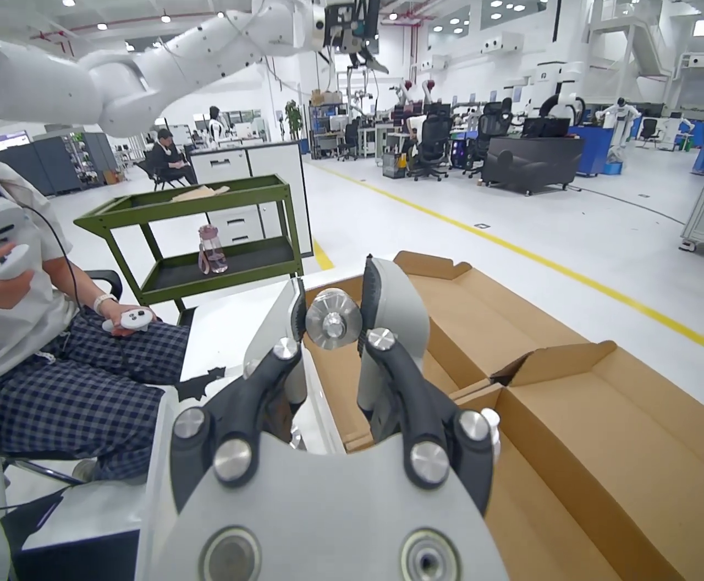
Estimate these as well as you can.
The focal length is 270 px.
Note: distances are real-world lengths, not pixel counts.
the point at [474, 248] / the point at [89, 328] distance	7.6 ft
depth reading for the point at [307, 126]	19.6 ft
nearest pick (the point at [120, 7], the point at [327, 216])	the point at [327, 216]
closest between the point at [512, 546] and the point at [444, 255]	the point at [512, 546]
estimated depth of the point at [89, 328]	2.1 ft
